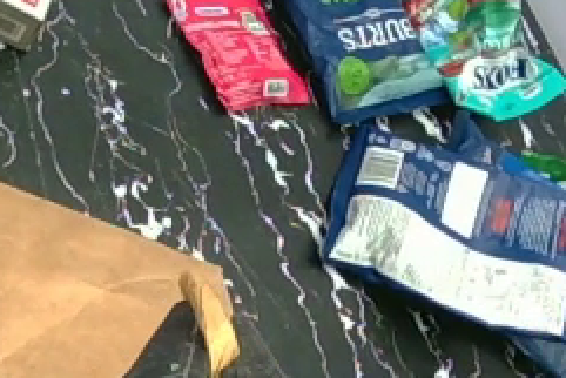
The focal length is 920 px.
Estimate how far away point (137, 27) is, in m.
0.634
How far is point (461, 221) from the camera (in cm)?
64.7
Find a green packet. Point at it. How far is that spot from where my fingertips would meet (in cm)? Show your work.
Where the fingertips would meet: pixel (214, 332), depth ≈ 14.9 cm
Green packet: pixel (468, 19), depth ≈ 78.7 cm
Forward = object depth − fingertip depth = 78.7 − 14.9 = 63.8 cm
Right of the fingertips ≈ 21.0 cm
Down from the fingertips ≈ -18.6 cm
Straight-line distance = √(forward² + right² + down²) = √(63.8² + 21.0² + (-18.6)²) = 69.7 cm
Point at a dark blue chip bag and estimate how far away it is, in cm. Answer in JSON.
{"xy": [463, 233], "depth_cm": 64.3}
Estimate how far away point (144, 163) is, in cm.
57.6
